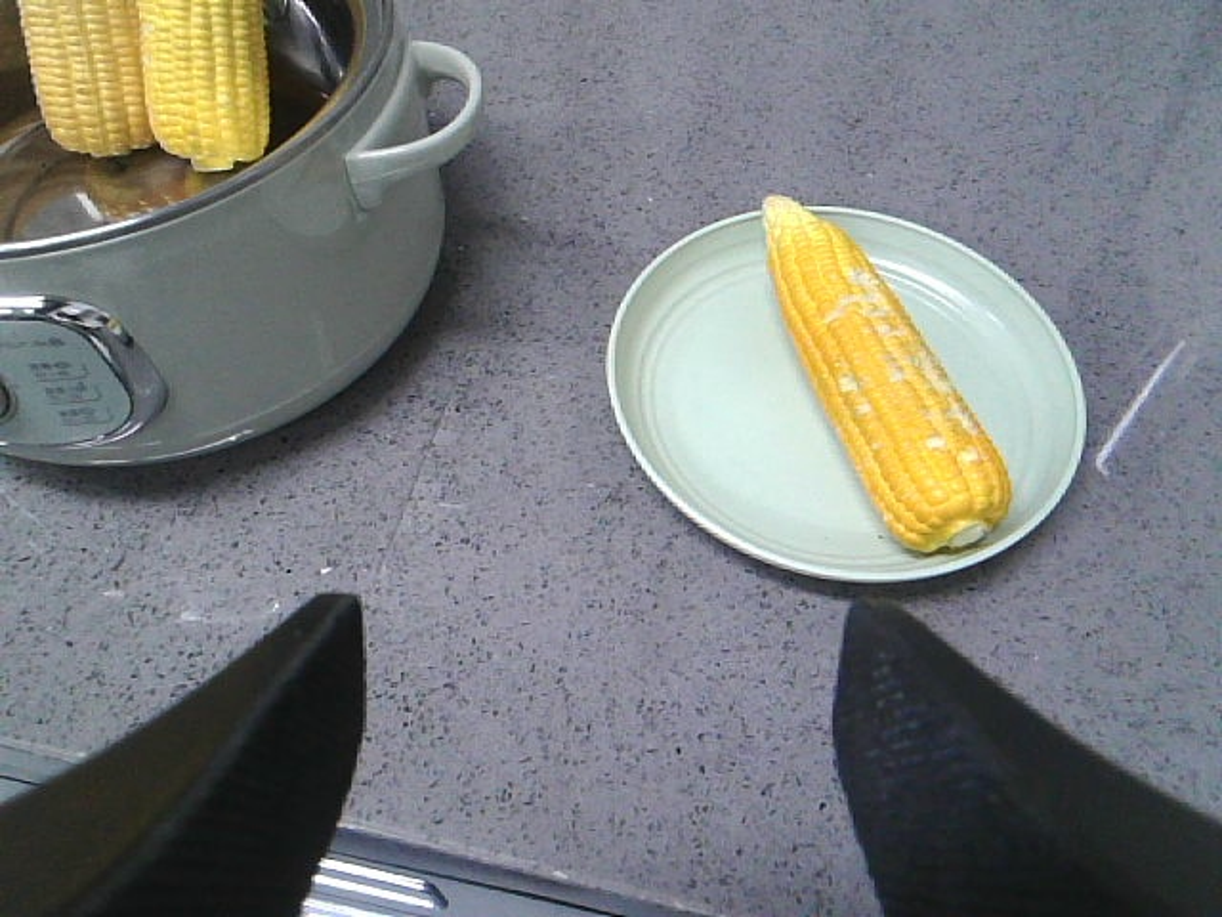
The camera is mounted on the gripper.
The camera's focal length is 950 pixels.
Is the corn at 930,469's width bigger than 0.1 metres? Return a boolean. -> false
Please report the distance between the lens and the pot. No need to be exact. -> 0.32 metres
